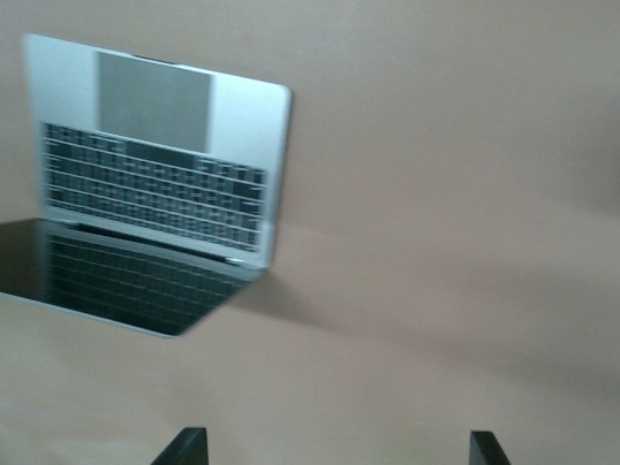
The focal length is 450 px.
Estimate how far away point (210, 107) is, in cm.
48.8
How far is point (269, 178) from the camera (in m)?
0.506
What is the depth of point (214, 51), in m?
0.476
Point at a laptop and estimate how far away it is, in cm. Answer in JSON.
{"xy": [159, 154], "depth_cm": 51.2}
